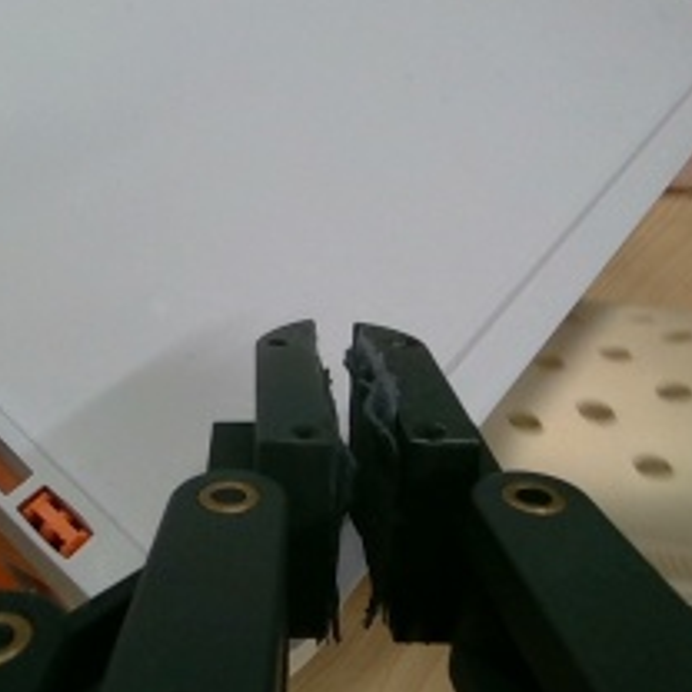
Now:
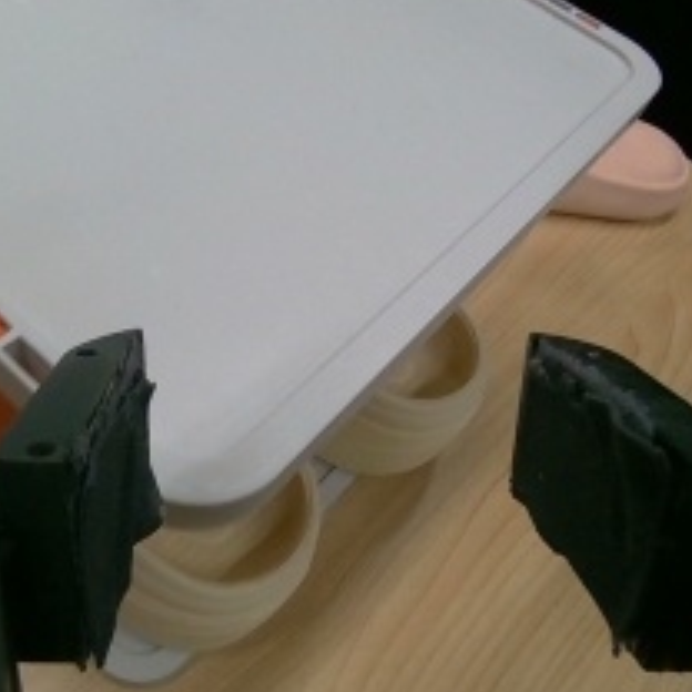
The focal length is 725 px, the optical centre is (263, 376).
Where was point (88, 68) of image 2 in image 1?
[67, 24]
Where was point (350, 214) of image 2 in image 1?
[411, 220]
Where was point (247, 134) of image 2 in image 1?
[275, 112]
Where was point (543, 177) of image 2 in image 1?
[647, 166]
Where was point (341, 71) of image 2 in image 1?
[389, 27]
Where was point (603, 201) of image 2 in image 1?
hidden
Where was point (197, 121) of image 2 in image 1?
[211, 95]
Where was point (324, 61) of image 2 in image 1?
[368, 13]
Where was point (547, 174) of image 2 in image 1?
[651, 162]
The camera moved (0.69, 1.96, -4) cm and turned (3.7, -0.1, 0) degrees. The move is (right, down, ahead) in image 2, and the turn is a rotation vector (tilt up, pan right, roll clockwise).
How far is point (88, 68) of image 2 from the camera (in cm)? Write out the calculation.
Match in image 1: (67, 24)
Lens distortion: small
Without the rotation = (67, 24) rotated by (-3.7, 0.1, 0) degrees = (74, 80)
Shift in x = 74 - 88 = -14 px
Pixels from centre = 74 - 263 = -189 px
Depth = (focal length * move right - pixels from centre * move ahead) / shift = (725 * 0.69 - (-189) * (-4)) / (-14) = (500.25 - 756) / (-14) = -255.75 / (-14) = 18.3 cm
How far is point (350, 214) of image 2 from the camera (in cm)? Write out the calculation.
Match in image 1: (411, 220)
Lens distortion: small
Without the rotation = (411, 220) rotated by (-3.7, 0.1, 0) degrees = (411, 268)
Shift in x = 411 - 350 = 61 px
Pixels from centre = 411 - 263 = 148 px
Depth = (focal length * move right - pixels from centre * move ahead) / shift = (725 * 0.69 - 148 * (-4)) / 61 = (500.25 - (-592)) / 61 = 1092.25 / 61 = 17.9 cm
